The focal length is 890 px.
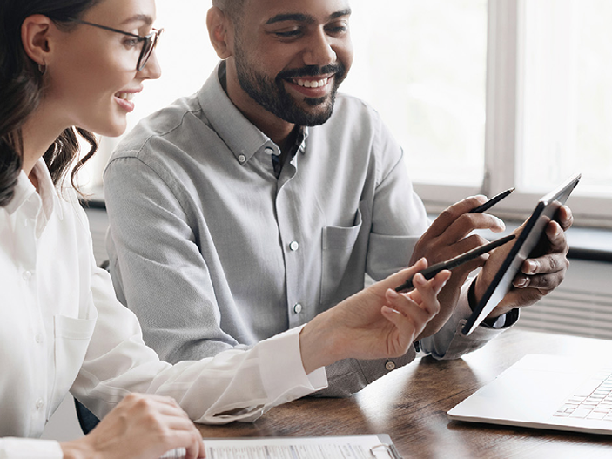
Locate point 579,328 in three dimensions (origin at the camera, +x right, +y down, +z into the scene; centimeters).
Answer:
(81, 29, 272)

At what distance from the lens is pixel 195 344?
1.48m

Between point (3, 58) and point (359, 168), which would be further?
point (359, 168)

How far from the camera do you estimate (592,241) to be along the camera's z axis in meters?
2.72

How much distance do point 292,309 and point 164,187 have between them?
0.36 m

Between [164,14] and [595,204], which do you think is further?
[164,14]

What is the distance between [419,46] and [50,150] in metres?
2.14

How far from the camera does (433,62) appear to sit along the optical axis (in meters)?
3.23

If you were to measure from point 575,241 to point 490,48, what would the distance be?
0.75m

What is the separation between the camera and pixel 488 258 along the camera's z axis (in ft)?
5.02

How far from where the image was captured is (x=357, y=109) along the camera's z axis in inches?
79.8

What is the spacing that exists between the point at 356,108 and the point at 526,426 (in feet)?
3.22

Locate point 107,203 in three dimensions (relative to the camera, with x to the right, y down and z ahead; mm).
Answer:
(-374, -49, 1661)

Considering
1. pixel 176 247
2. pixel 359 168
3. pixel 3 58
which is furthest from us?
pixel 359 168

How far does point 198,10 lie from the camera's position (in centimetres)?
351

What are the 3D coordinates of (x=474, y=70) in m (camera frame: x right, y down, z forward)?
(0.60, -0.57, 3.17)

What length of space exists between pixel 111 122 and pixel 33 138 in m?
0.11

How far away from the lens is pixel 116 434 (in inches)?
39.2

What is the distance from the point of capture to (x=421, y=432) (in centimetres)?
121

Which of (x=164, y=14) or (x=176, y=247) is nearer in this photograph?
(x=176, y=247)

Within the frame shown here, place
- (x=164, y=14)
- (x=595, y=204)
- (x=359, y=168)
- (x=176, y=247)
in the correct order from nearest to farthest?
(x=176, y=247) < (x=359, y=168) < (x=595, y=204) < (x=164, y=14)

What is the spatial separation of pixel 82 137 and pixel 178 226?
0.84 feet

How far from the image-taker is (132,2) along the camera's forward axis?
3.90 ft
